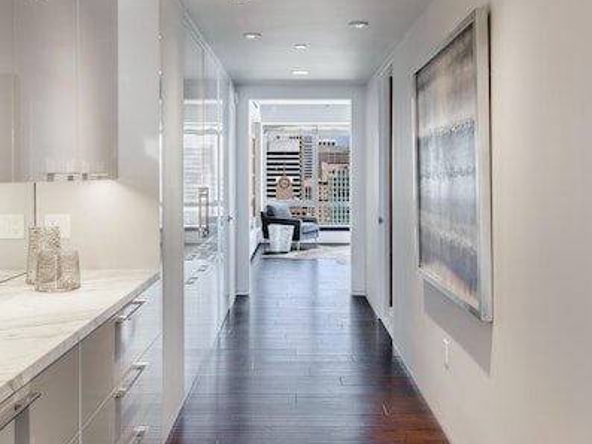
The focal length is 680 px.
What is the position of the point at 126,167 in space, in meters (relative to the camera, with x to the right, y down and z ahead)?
(-0.80, -0.26, 3.18)

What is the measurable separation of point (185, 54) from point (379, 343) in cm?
276

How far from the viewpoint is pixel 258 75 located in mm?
6741

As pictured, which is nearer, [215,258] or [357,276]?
[215,258]

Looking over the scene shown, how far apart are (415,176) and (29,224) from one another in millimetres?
2131

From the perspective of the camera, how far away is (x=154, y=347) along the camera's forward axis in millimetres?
2932

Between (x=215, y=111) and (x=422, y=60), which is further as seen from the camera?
(x=215, y=111)

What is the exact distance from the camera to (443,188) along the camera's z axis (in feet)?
10.8

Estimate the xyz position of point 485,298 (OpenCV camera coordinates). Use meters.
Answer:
(0.74, 0.30, 2.66)

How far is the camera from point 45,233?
263cm

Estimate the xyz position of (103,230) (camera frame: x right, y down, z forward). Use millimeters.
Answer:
(-887, 38, 3107)

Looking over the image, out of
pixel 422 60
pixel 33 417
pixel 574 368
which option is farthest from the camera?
pixel 422 60

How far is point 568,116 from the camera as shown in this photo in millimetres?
1948

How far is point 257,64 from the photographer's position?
239 inches

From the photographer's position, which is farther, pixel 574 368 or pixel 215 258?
pixel 215 258

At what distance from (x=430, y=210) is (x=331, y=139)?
1123 centimetres

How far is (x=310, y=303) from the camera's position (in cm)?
724

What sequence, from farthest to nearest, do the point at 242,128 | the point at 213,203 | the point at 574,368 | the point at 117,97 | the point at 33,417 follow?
the point at 242,128, the point at 213,203, the point at 117,97, the point at 574,368, the point at 33,417

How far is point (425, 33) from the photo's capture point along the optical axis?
13.2ft

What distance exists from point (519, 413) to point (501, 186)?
84 centimetres

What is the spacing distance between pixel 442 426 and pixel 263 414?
978mm

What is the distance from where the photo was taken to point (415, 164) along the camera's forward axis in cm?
395

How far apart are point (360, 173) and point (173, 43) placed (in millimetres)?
4139
